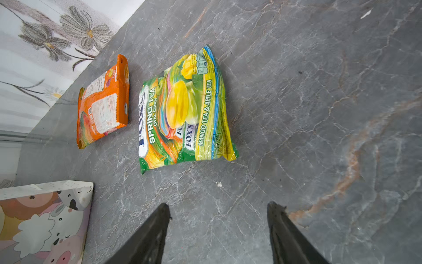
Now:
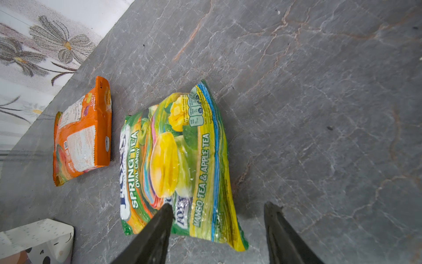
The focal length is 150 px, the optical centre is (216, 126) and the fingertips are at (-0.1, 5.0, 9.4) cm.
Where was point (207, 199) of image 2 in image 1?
[209, 123]
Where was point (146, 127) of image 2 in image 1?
[162, 82]
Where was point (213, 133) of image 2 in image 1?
[215, 80]
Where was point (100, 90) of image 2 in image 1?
[120, 65]
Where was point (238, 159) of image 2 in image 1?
[233, 105]
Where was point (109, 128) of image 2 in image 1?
[127, 97]
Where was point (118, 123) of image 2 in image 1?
[135, 92]
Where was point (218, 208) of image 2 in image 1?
[216, 131]
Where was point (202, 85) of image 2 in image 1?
[207, 47]
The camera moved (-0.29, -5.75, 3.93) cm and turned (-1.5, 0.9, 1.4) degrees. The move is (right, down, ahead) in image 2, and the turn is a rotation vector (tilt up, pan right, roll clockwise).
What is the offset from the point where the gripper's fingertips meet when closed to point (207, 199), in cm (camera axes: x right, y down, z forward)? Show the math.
Match in image 1: (209, 123)
Lens distortion: small
With the camera's turn undone = (209, 123) rotated by (1.5, -0.9, -1.4) degrees = (207, 119)
Shift in y = 119 - 199 = -80 px
Pixels from centre = 119 - 126 = -7 px
Depth = (focal length * move down - pixels from centre * move ahead) / shift = (150 * (-5.75) - (-7) * 3.93) / (-80) = (-862.5 - (-27.51)) / (-80) = -834.99 / (-80) = 10.4 cm
Right of the camera ≈ -0.6 cm
Down from the camera ≈ 4.7 cm
Offset = (right, down, depth) - fingertips = (-0.6, 4.7, 10.4) - (-0.1, 5.0, 9.4) = (-0.5, -0.3, 1.0) cm
Between the fingers? maybe
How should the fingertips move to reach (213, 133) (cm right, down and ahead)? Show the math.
Match in image 1: (215, 80)
Lens distortion: small
With the camera's turn undone = (215, 80) rotated by (1.5, -0.9, -1.4) degrees = (211, 76)
Shift in y = 76 - 133 = -57 px
Pixels from centre = 76 - 126 = -50 px
Depth = (focal length * move down - pixels from centre * move ahead) / shift = (150 * (-5.75) - (-50) * 3.93) / (-57) = (-862.5 - (-196.5)) / (-57) = -666 / (-57) = 11.7 cm
Right of the camera = (x - centre x) * depth / focal length = (213 - 216) * 11.7 / 150 = -0.2 cm
Down from the camera = (y - centre y) * depth / focal length = (133 - 126) * 11.7 / 150 = 0.5 cm
Offset = (right, down, depth) - fingertips = (-0.2, 0.5, 11.7) - (-0.1, 5.0, 9.4) = (-0.1, -4.5, 2.3) cm
Between the fingers? no
